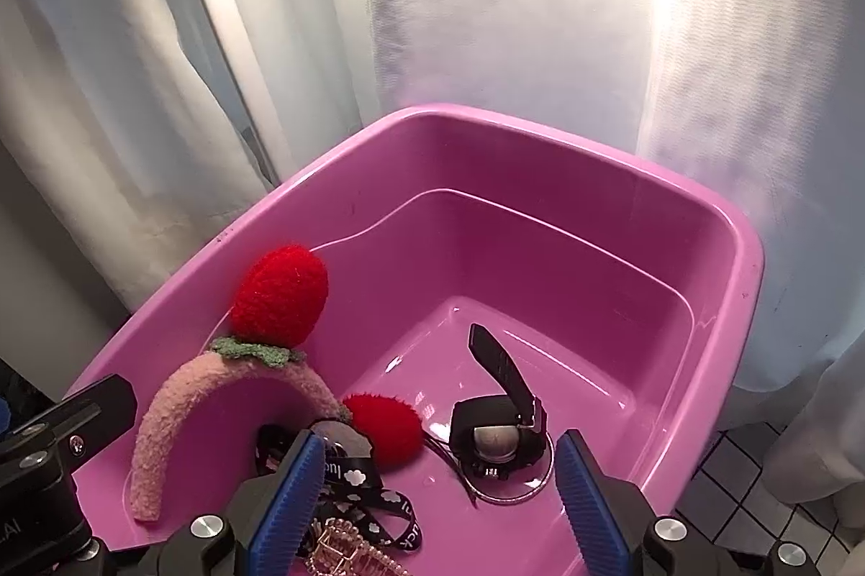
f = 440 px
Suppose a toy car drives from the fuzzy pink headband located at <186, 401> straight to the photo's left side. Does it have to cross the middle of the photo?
no
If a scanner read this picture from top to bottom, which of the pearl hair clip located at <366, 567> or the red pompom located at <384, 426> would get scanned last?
the pearl hair clip
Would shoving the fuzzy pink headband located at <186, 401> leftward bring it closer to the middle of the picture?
no
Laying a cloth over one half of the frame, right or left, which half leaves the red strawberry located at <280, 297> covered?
left
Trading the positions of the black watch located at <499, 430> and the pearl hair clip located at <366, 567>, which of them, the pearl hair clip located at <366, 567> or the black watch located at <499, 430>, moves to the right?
the pearl hair clip
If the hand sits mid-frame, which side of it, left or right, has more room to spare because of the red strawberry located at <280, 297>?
right
